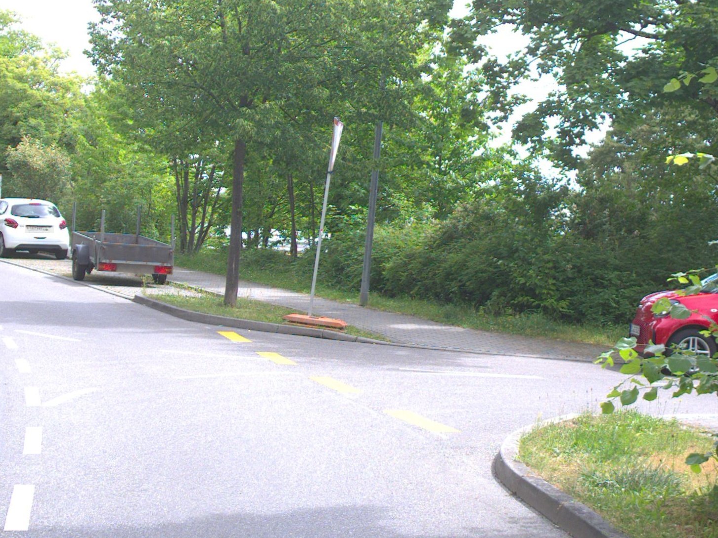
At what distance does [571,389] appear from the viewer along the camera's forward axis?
1791cm

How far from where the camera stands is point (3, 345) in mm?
20249

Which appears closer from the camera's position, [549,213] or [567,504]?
[567,504]

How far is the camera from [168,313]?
26346mm

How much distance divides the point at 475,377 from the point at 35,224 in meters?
25.3

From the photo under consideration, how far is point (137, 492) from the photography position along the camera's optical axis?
990cm

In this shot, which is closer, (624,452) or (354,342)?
(624,452)

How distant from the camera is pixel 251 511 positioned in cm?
942

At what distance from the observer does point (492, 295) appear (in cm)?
2706

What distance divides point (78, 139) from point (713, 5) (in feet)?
128

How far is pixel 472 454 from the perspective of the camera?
468 inches

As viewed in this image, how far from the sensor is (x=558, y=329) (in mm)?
24861

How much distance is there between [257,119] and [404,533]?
16.7 metres

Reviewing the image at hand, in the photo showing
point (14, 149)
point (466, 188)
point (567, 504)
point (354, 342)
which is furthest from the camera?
point (14, 149)

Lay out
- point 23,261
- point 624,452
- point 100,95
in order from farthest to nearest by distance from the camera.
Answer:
point 100,95
point 23,261
point 624,452

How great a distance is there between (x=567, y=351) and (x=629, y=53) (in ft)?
26.8

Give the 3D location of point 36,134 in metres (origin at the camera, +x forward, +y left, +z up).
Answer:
(57.63, 11.00, 4.56)

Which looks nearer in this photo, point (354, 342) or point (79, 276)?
point (354, 342)

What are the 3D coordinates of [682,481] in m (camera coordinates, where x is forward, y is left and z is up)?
(9.89, -1.88, -1.23)

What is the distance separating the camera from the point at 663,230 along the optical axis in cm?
2896

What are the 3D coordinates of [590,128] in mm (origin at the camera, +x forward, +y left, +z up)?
(24166, -3285, 1989)

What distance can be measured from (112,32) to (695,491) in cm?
1956

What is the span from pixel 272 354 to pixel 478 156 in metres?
16.1
